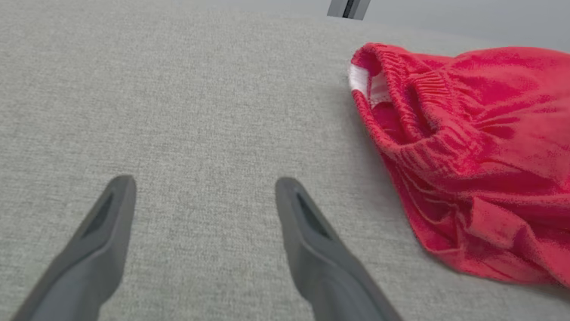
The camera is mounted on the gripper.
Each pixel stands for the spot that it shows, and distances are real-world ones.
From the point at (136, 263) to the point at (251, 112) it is 4 in.
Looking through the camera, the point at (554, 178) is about 7 in away.
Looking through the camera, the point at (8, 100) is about 7 in away.
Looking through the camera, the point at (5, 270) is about 5 in away.
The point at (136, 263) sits 5 in from the camera.
